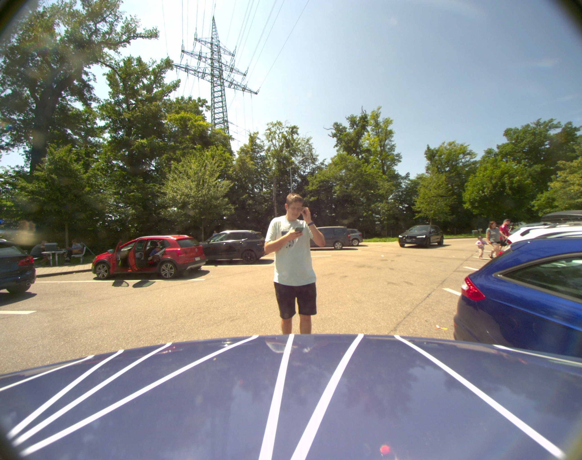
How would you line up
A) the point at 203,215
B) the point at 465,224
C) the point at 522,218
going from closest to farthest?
the point at 203,215, the point at 465,224, the point at 522,218

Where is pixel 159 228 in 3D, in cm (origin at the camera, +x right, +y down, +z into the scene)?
(-1344, -34, 2072)

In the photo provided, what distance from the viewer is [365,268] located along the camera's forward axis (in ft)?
27.6

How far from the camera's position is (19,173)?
17.8 meters

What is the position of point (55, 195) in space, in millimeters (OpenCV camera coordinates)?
(-12870, -2008, 11132)

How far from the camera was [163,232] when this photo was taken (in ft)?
66.7

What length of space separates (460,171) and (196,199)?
4671 centimetres

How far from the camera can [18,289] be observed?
5207mm

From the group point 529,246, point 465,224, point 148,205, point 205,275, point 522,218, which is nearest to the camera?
point 529,246

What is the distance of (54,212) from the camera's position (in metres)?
11.2

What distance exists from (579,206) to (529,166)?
1860 inches

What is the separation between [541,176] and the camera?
43689mm

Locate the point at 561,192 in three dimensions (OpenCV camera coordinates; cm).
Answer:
(1899, -280, 1444)

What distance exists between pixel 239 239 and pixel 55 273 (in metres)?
7.90

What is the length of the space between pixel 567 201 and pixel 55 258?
32.2 meters

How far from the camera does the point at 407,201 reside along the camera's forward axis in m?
33.1

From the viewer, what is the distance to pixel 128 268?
6254mm

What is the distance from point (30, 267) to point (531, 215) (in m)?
75.7

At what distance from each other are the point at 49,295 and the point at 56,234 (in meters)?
15.7

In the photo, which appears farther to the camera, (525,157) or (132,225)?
(525,157)

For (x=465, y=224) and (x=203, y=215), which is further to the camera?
(x=465, y=224)

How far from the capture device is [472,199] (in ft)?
84.5

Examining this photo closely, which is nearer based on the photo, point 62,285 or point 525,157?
point 62,285
